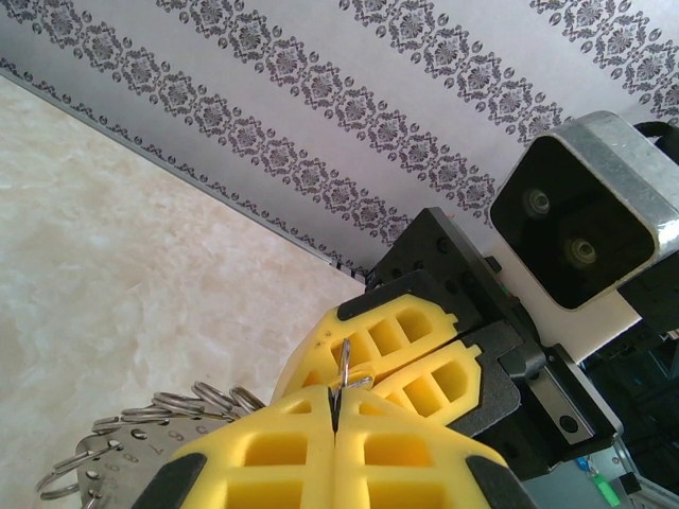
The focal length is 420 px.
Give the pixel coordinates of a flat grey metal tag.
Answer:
(127, 463)

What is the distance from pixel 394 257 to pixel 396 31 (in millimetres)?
488

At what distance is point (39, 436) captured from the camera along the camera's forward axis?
0.306 meters

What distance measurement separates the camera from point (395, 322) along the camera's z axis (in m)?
0.133

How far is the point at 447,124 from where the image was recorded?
2.043 ft

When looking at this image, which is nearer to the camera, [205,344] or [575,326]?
[575,326]

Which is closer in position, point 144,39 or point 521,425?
point 521,425

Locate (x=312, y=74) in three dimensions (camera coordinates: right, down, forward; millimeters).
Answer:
(-29, -265, 600)

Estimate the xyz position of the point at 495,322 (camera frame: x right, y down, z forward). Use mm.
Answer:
(55, 22, 139)

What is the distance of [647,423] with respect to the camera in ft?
9.520

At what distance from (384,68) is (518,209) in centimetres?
52.6

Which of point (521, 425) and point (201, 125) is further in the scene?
point (201, 125)

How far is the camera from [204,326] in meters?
0.458

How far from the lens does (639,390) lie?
3.152m

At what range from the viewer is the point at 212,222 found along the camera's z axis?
588 millimetres

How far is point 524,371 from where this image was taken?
132 mm

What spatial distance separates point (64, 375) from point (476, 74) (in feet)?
1.978

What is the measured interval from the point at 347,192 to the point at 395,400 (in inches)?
23.56
